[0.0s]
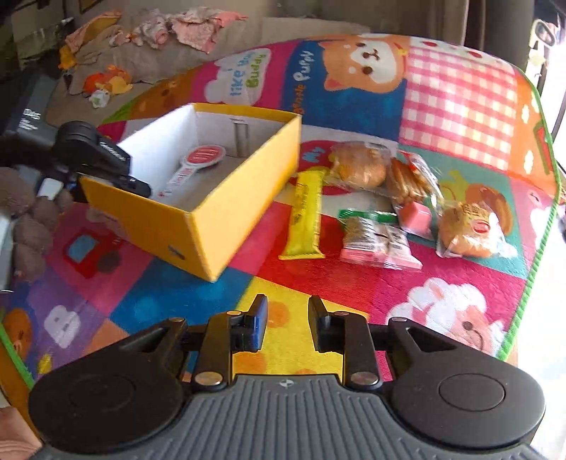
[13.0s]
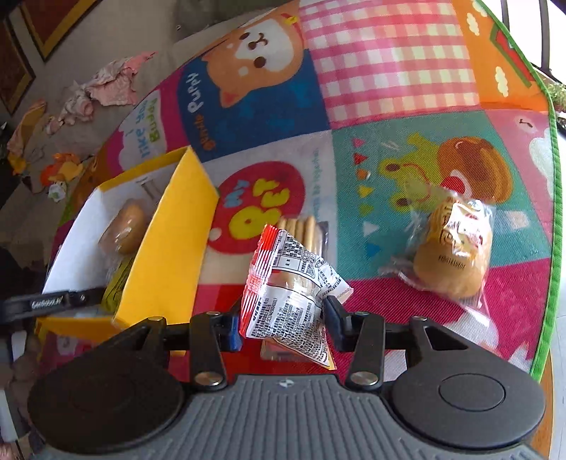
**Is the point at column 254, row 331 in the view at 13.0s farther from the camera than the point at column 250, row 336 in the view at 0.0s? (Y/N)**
Y

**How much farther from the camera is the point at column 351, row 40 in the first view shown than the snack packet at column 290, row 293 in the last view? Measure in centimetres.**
23.5 cm

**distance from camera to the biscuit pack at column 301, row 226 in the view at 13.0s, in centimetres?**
20.4 cm

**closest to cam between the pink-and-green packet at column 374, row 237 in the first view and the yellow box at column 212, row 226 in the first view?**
the yellow box

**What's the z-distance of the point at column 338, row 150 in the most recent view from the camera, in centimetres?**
27.8 cm

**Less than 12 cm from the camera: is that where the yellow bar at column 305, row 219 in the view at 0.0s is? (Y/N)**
N

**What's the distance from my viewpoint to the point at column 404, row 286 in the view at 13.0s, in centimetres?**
17.4 cm

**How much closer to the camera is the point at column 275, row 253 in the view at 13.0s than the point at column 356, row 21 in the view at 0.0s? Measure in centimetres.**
65.7 cm

